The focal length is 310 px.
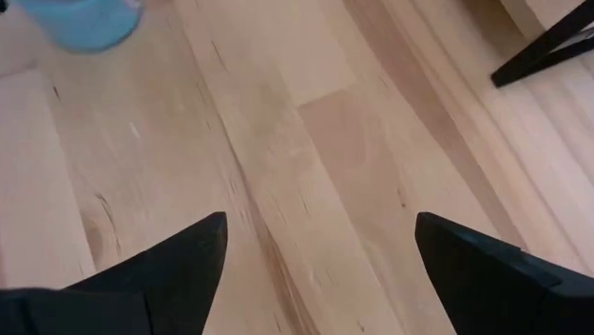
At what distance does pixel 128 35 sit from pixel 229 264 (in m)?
0.163

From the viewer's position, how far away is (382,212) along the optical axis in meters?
0.187

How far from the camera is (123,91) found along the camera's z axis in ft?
0.635

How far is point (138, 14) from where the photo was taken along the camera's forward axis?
206mm

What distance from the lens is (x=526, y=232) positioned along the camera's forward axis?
0.628 ft

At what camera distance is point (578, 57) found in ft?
0.748

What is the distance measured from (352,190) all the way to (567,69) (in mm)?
189

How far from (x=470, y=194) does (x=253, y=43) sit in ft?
0.570

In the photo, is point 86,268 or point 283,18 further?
point 283,18

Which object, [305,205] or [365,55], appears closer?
[305,205]

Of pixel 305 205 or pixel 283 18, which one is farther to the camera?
pixel 283 18

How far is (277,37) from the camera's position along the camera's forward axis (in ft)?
0.698

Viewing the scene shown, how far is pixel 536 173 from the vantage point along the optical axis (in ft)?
0.663

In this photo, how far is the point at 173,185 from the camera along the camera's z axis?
18.1 cm

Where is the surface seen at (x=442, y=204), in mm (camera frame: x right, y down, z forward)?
(91, 23, 192)

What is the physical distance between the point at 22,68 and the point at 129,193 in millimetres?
109

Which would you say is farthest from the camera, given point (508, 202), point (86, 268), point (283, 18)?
point (283, 18)

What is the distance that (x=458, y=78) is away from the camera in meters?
0.216

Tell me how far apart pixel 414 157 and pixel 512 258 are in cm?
13.3

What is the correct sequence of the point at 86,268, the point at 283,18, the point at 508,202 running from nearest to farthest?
the point at 86,268, the point at 508,202, the point at 283,18

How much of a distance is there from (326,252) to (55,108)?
7.33 inches

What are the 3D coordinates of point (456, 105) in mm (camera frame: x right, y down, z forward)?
(109, -43, 210)

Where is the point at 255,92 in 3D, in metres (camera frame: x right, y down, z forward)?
(-0.027, -0.048, 0.201)
